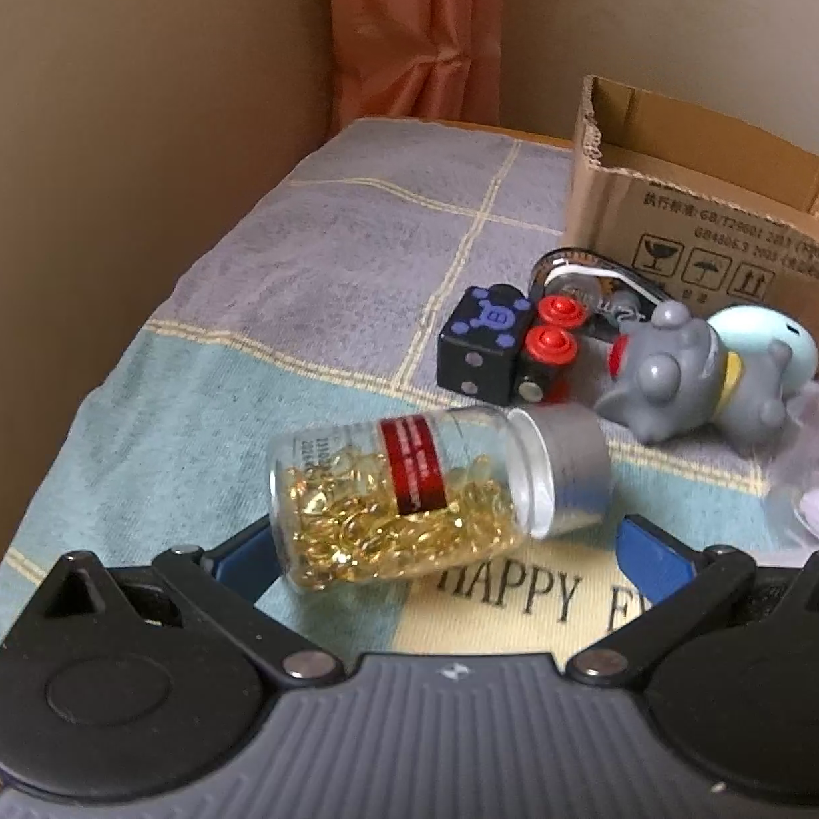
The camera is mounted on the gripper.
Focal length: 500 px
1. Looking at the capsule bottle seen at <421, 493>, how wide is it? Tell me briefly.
Approximately 42 millimeters.
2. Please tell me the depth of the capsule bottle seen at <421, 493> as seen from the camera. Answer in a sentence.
It's roughly 121 millimeters from the lens.
